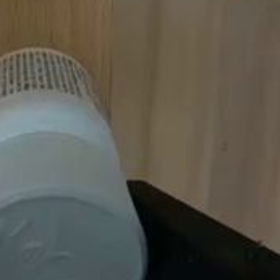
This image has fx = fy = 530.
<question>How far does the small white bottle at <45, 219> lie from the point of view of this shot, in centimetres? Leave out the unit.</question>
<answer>8.4</answer>
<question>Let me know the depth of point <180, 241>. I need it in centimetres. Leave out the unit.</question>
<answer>8.4</answer>
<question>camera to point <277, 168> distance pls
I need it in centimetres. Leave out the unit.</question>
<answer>21.5</answer>
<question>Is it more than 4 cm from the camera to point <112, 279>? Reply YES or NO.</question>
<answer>YES</answer>
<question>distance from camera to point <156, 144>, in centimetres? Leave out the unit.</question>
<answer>20.5</answer>
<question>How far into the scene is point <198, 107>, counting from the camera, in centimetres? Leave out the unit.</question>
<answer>20.3</answer>
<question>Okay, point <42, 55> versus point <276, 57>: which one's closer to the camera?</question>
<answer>point <42, 55></answer>
